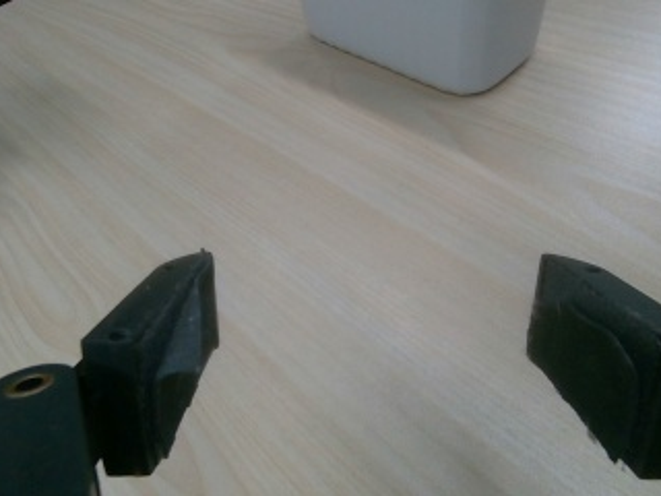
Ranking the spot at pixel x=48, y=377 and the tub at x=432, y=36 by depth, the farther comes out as the tub at x=432, y=36.
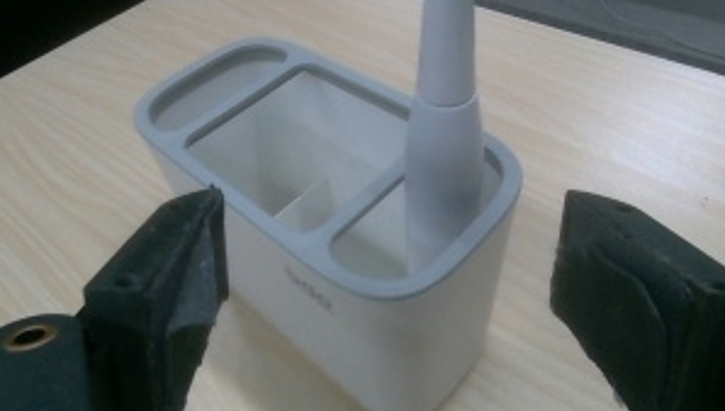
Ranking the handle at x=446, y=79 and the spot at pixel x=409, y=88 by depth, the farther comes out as the spot at pixel x=409, y=88.
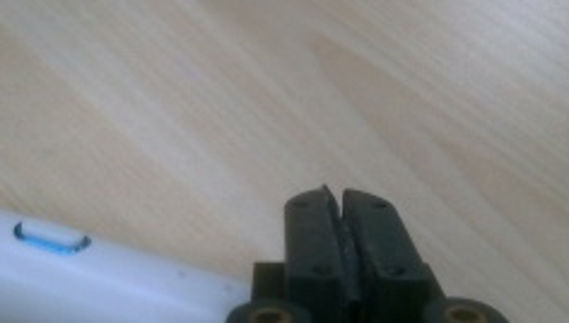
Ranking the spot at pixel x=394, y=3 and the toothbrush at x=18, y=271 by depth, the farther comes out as the spot at pixel x=394, y=3.
